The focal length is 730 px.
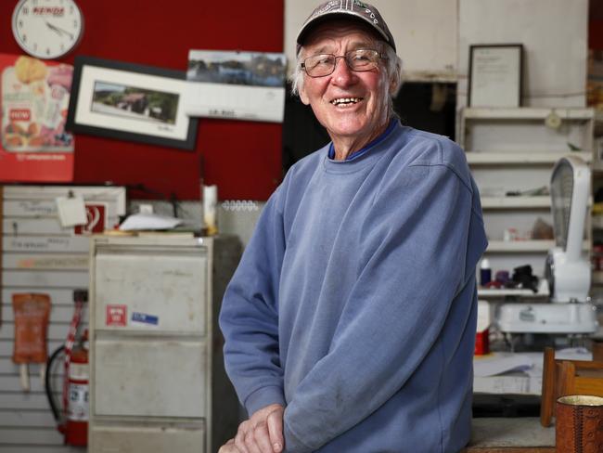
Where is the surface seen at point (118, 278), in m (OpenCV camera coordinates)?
(-0.90, 0.25, 3.58)

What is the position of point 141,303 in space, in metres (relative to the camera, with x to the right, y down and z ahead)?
(-0.78, 0.37, 3.57)

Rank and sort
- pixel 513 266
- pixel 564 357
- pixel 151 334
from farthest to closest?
1. pixel 513 266
2. pixel 151 334
3. pixel 564 357

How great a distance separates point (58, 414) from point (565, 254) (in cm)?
290

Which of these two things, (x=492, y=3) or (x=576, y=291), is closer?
(x=576, y=291)

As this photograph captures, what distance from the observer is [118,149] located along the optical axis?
4.34 metres

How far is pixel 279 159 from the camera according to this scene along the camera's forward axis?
436cm

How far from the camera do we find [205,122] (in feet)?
14.3

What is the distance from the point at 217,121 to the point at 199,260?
111cm

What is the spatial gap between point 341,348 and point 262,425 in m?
0.28

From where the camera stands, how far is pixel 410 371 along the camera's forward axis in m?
1.32

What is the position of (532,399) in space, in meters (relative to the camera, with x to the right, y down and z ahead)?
(0.82, 0.61, 2.59)

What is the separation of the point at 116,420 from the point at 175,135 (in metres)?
1.67

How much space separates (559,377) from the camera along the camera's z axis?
5.75 feet

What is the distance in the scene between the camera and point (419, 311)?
4.27 feet

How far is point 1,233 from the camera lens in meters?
4.21

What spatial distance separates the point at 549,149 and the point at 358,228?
3.18 metres

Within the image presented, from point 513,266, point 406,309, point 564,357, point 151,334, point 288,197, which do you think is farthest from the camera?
point 513,266

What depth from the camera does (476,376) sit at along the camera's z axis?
2496mm

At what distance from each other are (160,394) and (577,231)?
2.05 metres

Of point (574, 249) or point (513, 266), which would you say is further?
point (513, 266)

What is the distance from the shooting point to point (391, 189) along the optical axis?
4.54 ft
